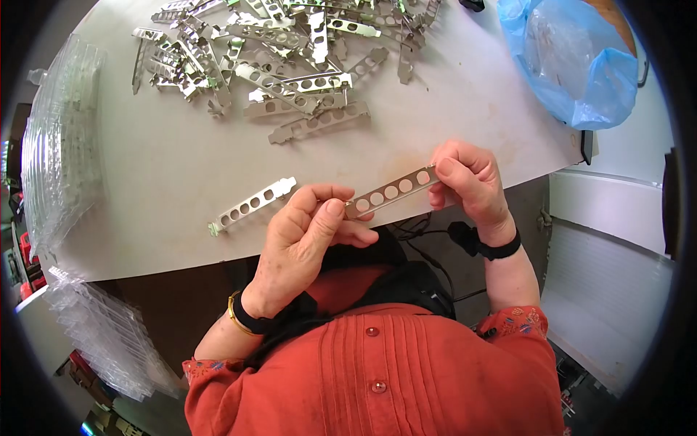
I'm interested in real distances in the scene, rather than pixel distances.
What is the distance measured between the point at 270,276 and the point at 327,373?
0.10m

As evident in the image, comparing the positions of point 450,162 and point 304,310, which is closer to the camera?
point 450,162

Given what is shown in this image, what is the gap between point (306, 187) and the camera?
0.22m

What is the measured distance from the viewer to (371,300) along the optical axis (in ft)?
1.01

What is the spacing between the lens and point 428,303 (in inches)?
11.54

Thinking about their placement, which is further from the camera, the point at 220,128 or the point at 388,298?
the point at 388,298

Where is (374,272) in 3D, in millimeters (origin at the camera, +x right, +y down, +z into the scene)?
(60, 117, 367)

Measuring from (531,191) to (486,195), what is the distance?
143.9 centimetres

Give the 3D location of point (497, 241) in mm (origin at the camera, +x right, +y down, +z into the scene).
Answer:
(199, 46, 226)

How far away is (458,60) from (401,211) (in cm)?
24.3

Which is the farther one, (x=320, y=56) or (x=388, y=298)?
(x=388, y=298)

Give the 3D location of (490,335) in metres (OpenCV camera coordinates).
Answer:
(0.217, 0.189, 0.223)

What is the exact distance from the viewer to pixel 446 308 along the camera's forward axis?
0.973 feet

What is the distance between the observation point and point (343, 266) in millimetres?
382

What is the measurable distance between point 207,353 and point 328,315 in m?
0.18

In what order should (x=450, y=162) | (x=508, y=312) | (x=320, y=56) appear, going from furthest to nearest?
1. (x=508, y=312)
2. (x=320, y=56)
3. (x=450, y=162)

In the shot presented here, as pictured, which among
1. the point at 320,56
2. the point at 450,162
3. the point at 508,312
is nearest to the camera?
the point at 450,162

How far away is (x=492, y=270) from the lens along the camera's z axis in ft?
0.85

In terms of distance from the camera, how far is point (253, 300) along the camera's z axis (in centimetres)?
20.3

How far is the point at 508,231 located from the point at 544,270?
1.72m

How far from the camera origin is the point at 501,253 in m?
0.23

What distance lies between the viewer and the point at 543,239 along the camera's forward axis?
1085 millimetres

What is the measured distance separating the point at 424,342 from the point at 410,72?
12.33 inches
